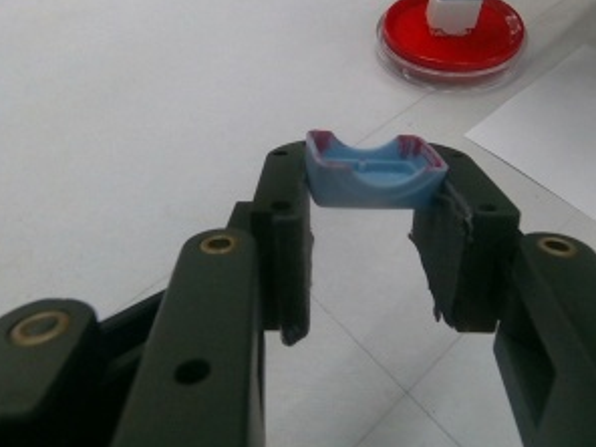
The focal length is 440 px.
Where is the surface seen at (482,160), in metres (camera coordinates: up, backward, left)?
(0.029, -0.192, -0.084)

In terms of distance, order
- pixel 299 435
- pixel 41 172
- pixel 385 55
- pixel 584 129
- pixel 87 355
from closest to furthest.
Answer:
pixel 87 355 < pixel 299 435 < pixel 584 129 < pixel 41 172 < pixel 385 55

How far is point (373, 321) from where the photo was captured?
6.08 inches

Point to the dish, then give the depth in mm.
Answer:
[452,41], 226 mm

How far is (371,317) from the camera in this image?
0.155 metres

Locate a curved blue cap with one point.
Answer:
[371,172]

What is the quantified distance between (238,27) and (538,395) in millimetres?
267

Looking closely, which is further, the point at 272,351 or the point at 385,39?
the point at 385,39

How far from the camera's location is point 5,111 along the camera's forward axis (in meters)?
0.246

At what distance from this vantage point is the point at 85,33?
28.7 cm

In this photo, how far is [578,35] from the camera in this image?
0.237 metres

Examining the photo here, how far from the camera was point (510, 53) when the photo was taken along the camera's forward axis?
0.697ft

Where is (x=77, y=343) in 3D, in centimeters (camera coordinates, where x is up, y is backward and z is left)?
(-1.5, -5.8, 2.8)

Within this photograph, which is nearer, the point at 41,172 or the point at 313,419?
the point at 313,419

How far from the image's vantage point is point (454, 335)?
148 millimetres

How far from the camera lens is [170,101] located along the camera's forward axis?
23.8 centimetres

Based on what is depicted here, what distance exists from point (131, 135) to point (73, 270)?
77mm

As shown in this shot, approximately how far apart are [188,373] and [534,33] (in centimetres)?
27.5

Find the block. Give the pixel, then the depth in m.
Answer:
[456, 3], 0.213 m

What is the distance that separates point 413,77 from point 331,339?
0.147 metres
